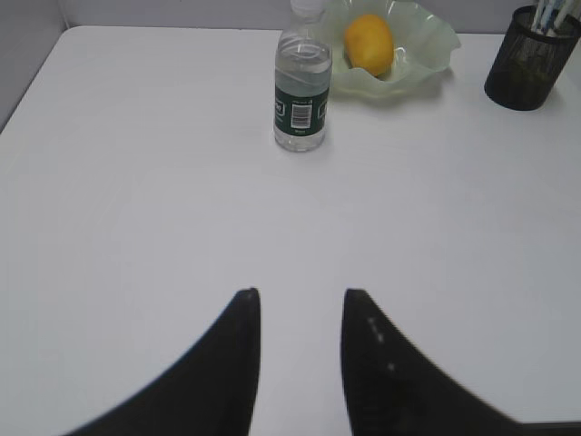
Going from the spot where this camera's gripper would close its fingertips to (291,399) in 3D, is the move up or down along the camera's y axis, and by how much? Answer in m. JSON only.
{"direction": "down", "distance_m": 0.112}

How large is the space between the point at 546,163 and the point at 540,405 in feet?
0.926

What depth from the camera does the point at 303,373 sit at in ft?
1.113

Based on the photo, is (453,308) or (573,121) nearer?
(453,308)

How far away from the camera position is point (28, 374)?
332 millimetres

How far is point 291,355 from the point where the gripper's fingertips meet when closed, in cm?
24.4

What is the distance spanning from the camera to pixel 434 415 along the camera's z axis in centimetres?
6.5

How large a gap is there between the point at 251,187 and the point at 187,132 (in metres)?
0.117

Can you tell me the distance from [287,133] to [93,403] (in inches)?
12.09

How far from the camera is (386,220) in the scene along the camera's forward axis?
1.456ft

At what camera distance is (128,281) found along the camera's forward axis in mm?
387

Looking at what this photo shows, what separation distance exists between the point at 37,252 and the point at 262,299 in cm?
20.7

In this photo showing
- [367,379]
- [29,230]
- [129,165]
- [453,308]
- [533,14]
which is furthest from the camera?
[533,14]

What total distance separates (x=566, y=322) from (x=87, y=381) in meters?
0.384

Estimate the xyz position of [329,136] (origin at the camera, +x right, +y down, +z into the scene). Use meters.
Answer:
(0.047, -0.076, 0.526)

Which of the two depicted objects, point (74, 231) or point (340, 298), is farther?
point (74, 231)

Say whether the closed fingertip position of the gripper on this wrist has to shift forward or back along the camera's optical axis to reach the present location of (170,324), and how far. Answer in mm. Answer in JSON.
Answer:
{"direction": "forward", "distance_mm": 240}

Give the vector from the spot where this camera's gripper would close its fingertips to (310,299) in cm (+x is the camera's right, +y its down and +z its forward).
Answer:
(1.5, 5.2, 26.1)

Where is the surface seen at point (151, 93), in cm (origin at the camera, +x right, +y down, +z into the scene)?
(-17.7, -13.7, 57.0)

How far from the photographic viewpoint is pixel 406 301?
38.4cm

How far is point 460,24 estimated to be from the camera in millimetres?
700

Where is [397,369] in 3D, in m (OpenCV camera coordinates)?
(0.019, 0.030, 0.079)

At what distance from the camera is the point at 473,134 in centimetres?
53.9

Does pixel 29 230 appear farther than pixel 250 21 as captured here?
No

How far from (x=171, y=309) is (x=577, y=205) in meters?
0.418

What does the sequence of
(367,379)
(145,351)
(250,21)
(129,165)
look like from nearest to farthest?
(367,379) → (145,351) → (129,165) → (250,21)

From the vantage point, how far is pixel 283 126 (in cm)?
48.4
